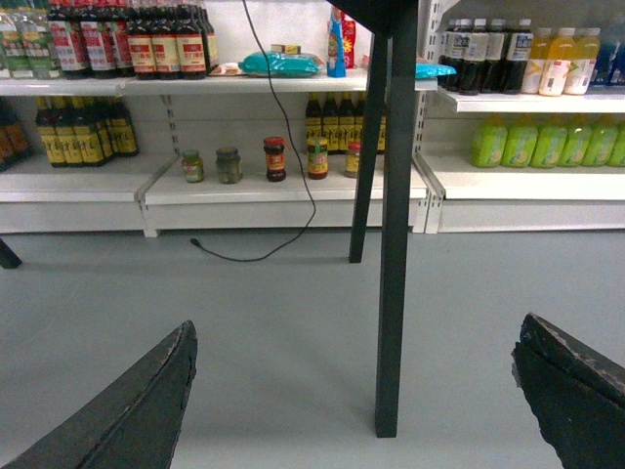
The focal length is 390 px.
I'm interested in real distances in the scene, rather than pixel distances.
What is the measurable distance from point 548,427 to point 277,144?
4.038ft

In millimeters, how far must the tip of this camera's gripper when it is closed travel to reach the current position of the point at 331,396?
743

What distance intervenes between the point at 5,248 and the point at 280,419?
1.000m

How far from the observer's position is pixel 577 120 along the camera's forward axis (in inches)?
52.36

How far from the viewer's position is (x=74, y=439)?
63 mm

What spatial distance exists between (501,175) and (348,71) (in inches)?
24.87

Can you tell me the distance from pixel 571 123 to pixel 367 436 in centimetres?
124.9

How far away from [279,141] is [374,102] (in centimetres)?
49.8

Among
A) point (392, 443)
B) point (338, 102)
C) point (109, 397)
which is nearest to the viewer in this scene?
point (109, 397)

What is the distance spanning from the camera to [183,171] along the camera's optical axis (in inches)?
55.84

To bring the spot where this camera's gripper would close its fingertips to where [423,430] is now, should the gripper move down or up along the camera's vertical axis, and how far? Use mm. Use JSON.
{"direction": "down", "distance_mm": 327}

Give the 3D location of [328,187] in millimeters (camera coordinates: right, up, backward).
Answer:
(24, 174, -1273)

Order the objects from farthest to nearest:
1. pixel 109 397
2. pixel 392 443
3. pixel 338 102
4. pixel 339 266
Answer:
pixel 338 102 → pixel 339 266 → pixel 392 443 → pixel 109 397

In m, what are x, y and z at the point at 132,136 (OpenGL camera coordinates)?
(-0.733, 0.405, -1.511)

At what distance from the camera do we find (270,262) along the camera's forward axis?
3.971 ft

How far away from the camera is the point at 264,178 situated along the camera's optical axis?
1341 millimetres

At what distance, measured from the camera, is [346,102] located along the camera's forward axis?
147.4 cm

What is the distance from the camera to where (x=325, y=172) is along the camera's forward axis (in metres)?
1.311

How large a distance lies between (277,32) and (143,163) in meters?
0.695

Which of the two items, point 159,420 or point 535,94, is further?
point 535,94

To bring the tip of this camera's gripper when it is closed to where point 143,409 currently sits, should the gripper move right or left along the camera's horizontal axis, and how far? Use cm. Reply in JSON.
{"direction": "left", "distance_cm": 4.2}

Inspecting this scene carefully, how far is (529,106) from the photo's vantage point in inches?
45.88

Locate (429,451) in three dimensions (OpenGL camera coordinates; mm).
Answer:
(189, -371, -681)

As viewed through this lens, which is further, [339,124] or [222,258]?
[339,124]

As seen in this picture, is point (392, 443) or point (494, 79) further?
point (494, 79)

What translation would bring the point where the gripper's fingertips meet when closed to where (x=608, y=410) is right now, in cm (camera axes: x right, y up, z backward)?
(4.4, -0.8, 3.0)

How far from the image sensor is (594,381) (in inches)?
3.00
